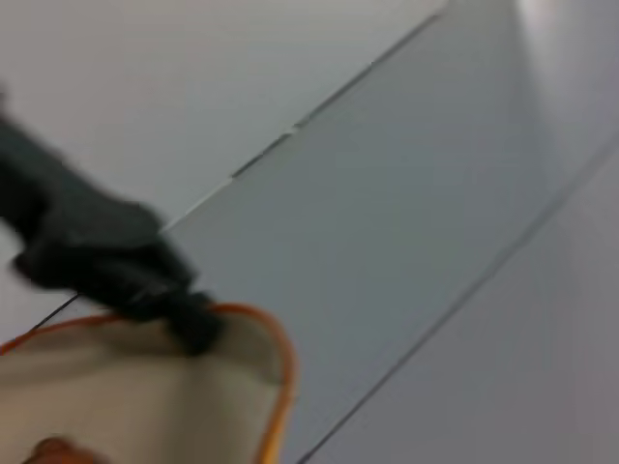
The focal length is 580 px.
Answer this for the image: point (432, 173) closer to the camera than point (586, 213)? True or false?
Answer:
False.
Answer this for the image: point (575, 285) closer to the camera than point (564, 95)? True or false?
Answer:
True.
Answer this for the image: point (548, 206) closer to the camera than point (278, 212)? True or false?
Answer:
True.
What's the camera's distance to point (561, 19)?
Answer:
86 centimeters.
